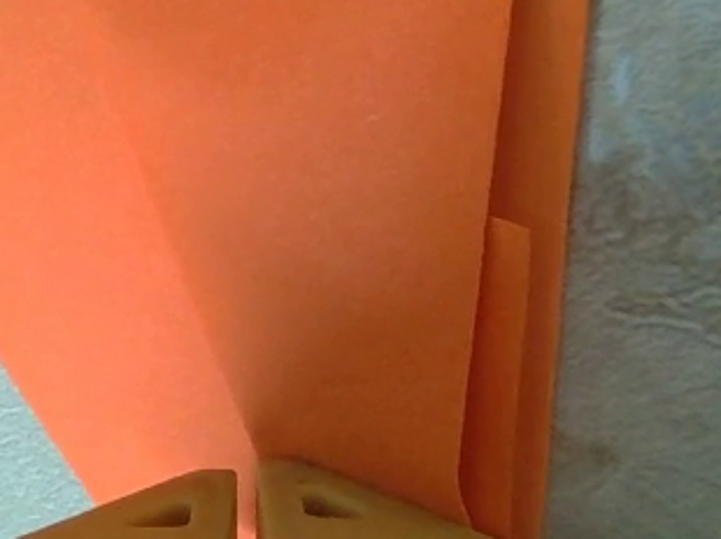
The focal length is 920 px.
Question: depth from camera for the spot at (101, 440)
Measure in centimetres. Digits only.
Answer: 11.0

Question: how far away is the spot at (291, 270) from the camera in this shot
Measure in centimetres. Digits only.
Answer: 8.3

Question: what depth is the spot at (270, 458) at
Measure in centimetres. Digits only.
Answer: 9.4

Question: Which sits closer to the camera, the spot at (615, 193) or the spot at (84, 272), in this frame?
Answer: spot at (615, 193)

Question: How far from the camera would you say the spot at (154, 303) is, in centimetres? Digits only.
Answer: 9.5

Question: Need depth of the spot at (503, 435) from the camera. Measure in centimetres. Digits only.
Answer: 7.9

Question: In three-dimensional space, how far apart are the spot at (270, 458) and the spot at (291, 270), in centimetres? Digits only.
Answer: 2.2

